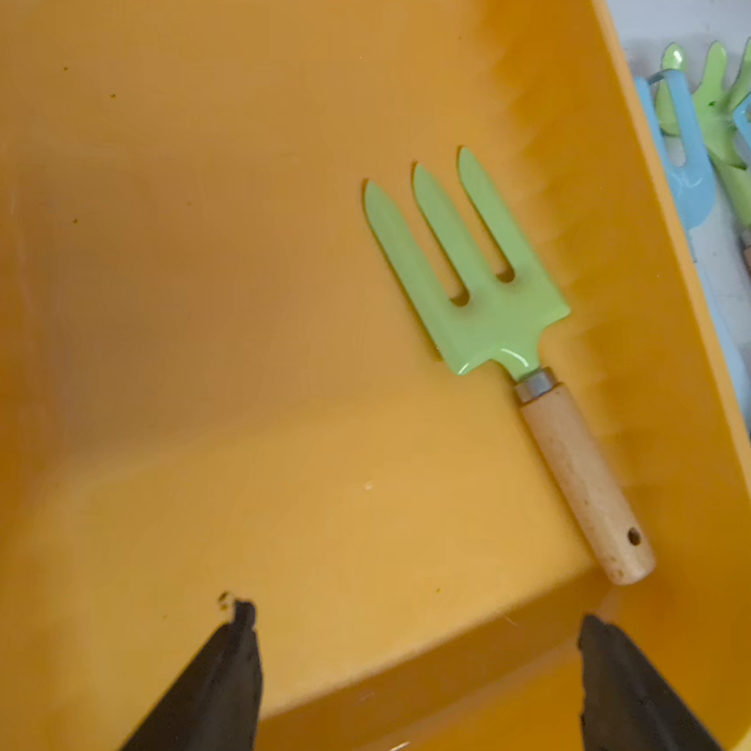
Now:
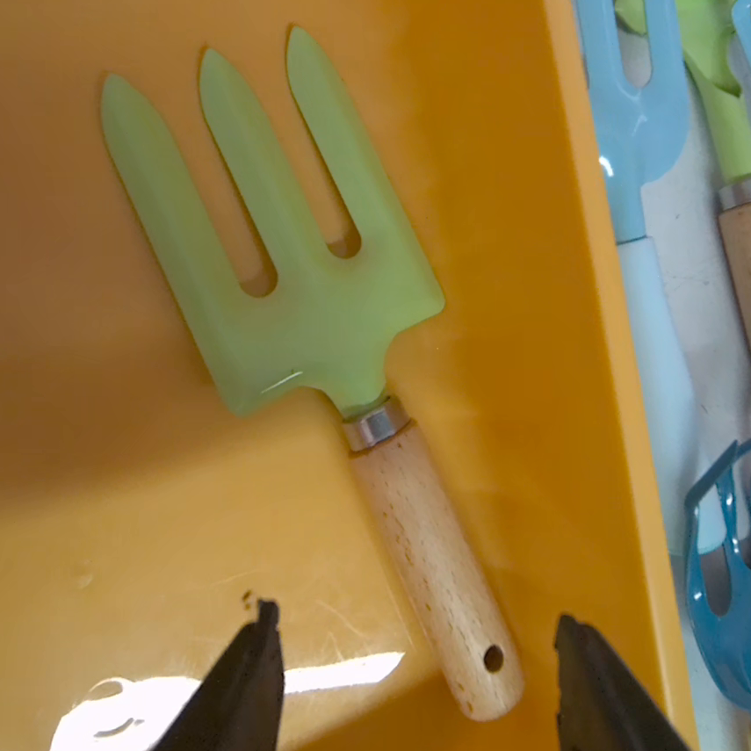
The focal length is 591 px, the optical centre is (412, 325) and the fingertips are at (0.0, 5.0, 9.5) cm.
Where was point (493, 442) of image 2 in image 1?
[613, 399]
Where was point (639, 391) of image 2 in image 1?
[720, 355]
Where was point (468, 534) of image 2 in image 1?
[604, 458]
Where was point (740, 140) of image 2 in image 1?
out of view
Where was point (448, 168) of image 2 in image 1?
[567, 223]
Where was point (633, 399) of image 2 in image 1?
[718, 360]
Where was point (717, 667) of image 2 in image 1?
out of view
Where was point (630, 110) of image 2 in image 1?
[676, 181]
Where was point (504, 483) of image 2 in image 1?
[625, 426]
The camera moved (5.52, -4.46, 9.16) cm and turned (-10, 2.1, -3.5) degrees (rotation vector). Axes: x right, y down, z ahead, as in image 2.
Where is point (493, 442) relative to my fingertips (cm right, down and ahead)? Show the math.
Match in image 1: (613, 399)
Lens distortion: small
Corrected for the turn = (613, 399) rotated by (10, -2.1, 3.5) degrees = (586, 306)
Parallax in y = 306 - 442 = -136 px
Pixels from centre = 306 - 325 = -19 px
Depth = (focal length * move down - pixels from centre * move ahead) / parallax = (591 * (-4.46) - (-19) * 9.16) / (-136) = (-2635.86 - (-174.04)) / (-136) = -2461.82 / (-136) = 18.1 cm
Right of the camera ≈ 2.5 cm
Down from the camera ≈ 3.4 cm
Offset = (right, down, depth) - fingertips = (2.5, 3.4, 18.1) - (0.0, 5.0, 9.5) = (2.5, -1.6, 8.6) cm
Between the fingers? no
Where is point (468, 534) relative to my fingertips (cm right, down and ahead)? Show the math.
Match in image 1: (604, 458)
Lens distortion: small
Corrected for the turn = (604, 458) rotated by (10, -2.1, 3.5) degrees = (571, 362)
Parallax in y = 362 - 534 = -172 px
Pixels from centre = 362 - 325 = 37 px
Depth = (focal length * move down - pixels from centre * move ahead) / parallax = (591 * (-4.46) - 37 * 9.16) / (-172) = (-2635.86 - 338.92) / (-172) = -2974.78 / (-172) = 17.3 cm
Right of the camera ≈ 1.6 cm
Down from the camera ≈ 5.7 cm
Offset = (right, down, depth) - fingertips = (1.6, 5.7, 17.3) - (0.0, 5.0, 9.5) = (1.6, 0.7, 7.8) cm
Between the fingers? no
